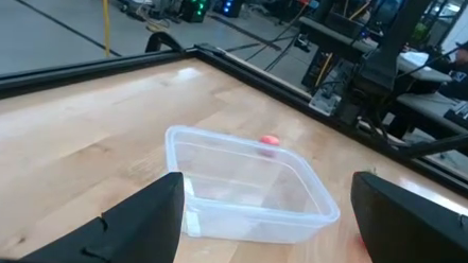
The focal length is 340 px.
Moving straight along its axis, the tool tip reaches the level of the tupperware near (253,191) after 27 centimeters.
